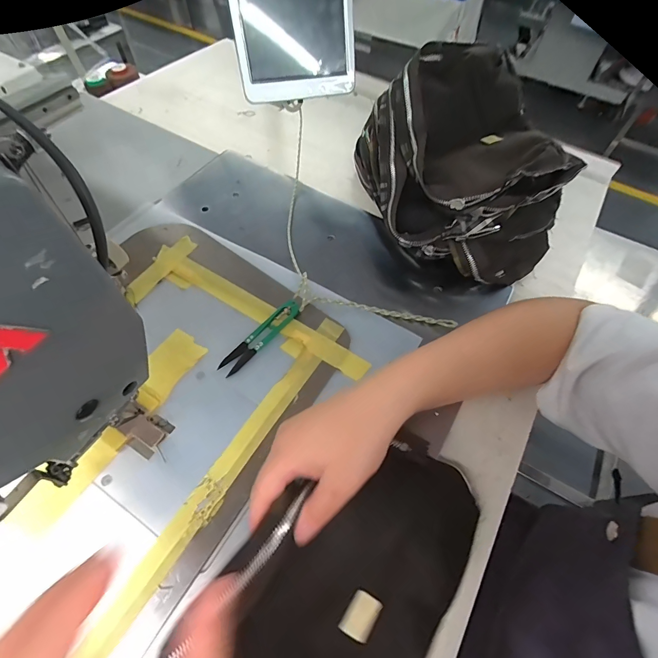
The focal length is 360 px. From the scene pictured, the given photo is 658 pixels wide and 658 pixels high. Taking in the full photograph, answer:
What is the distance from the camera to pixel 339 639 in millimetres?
257

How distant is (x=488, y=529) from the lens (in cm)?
31.0

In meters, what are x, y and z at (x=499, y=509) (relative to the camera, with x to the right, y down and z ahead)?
(0.151, 0.160, 0.320)

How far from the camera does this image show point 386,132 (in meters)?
0.450

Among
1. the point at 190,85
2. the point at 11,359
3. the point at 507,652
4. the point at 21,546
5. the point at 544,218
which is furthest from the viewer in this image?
the point at 190,85

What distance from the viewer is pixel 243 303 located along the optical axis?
16.01 inches

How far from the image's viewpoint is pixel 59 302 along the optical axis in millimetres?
157

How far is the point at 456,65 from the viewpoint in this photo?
0.430 metres

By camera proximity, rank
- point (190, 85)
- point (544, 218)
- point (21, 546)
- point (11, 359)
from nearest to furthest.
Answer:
point (11, 359)
point (21, 546)
point (544, 218)
point (190, 85)

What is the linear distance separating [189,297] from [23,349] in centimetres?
26.4

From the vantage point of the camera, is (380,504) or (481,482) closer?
(380,504)

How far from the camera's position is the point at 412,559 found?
279mm

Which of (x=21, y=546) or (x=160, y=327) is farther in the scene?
(x=160, y=327)

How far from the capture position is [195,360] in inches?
14.58

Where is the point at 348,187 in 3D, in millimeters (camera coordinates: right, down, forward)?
(30, -218, 556)

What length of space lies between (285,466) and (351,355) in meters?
0.157

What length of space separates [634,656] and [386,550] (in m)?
0.146

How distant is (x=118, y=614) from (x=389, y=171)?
0.484 m

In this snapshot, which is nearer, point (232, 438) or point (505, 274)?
point (232, 438)

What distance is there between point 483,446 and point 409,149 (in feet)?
1.114

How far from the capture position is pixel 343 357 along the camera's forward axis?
1.224 feet

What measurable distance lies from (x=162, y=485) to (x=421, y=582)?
0.734ft

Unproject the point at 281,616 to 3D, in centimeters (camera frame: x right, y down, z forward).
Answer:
(-3.4, 20.7, 26.0)
